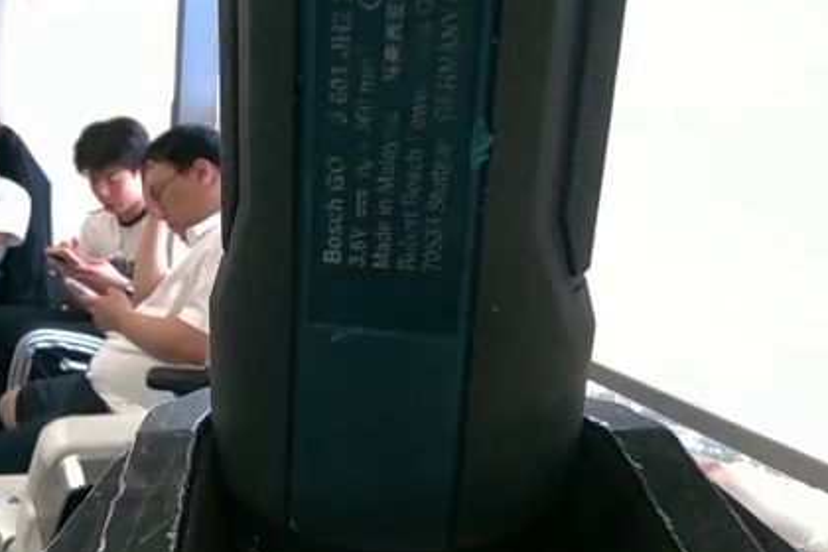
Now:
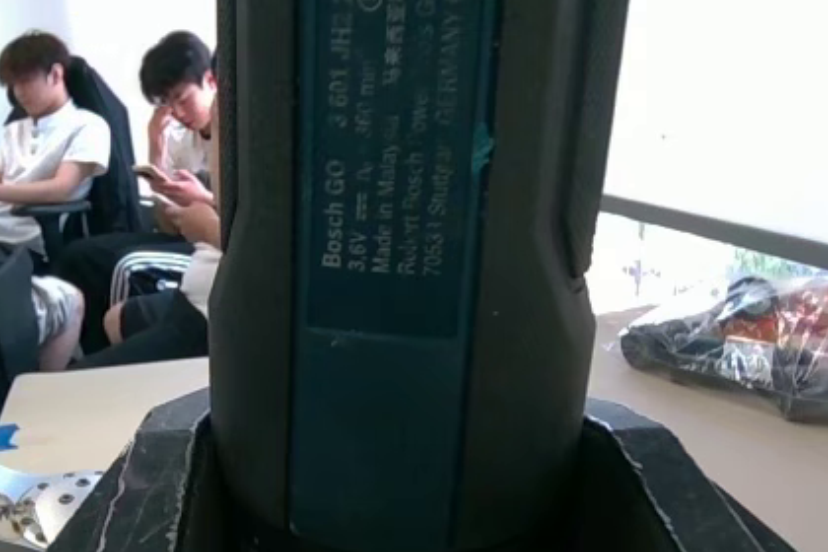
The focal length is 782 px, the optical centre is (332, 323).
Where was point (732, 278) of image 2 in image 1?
hidden
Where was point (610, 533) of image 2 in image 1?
on the gripper
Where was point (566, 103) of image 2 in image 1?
on the gripper
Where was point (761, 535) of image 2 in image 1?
on the gripper
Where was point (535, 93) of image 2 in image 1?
on the gripper
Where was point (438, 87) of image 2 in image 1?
on the gripper
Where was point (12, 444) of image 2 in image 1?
out of view
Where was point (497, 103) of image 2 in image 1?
on the gripper
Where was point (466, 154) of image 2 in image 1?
on the gripper
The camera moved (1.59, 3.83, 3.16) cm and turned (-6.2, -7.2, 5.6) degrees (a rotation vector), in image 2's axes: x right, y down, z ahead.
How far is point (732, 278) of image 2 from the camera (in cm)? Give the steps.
Same point in image 1: hidden, so can't triangulate
Depth ≈ 64.7 cm
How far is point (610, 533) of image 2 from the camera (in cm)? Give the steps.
Same point in image 1: it moves with the camera, so can't triangulate
Depth ≈ 7.2 cm
